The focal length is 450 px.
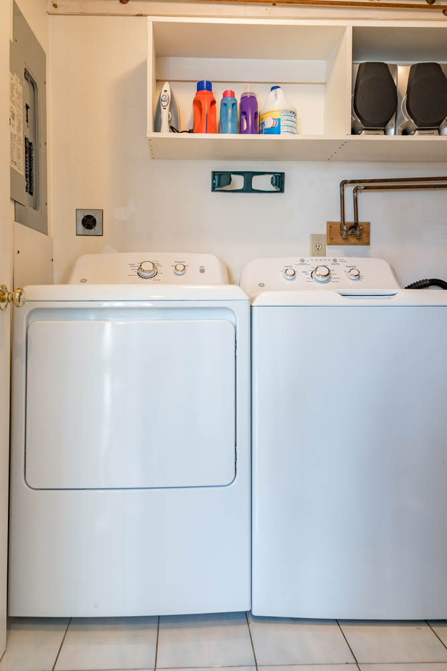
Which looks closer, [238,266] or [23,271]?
[23,271]

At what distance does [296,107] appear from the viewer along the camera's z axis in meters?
1.85

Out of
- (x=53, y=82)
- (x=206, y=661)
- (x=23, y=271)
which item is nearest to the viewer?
(x=206, y=661)

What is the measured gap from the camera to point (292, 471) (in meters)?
1.23

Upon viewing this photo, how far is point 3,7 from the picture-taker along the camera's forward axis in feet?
3.86

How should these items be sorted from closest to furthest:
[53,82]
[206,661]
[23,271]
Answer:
[206,661] < [23,271] < [53,82]

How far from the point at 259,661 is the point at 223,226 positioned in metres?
1.47

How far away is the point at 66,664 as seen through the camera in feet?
3.72

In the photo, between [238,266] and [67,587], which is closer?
[67,587]

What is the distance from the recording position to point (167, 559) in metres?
1.23

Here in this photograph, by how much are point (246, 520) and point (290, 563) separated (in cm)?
16

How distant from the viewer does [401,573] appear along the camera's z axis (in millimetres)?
1238

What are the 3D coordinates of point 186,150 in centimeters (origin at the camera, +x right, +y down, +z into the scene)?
(-14, -71, 171)

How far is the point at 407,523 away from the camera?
124 centimetres

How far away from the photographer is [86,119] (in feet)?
5.93

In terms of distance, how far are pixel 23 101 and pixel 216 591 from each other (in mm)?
1639

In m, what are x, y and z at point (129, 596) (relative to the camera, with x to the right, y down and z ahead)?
(-0.26, 0.71, 1.22)

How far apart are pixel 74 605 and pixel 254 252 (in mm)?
1368

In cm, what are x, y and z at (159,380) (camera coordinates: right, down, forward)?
(-18, 12, 122)

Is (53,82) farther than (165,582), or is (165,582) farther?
(53,82)

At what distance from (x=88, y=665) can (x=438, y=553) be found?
970 mm

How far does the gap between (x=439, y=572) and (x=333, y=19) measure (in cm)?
202

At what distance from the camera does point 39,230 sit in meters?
1.64
